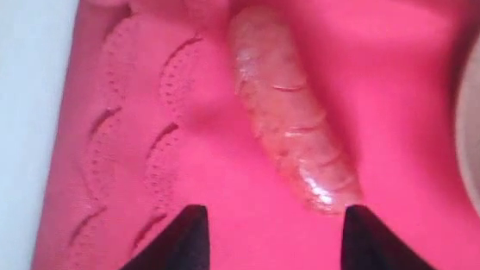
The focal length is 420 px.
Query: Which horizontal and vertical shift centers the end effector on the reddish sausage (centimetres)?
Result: right: 0.3 centimeters, up: 1.1 centimeters
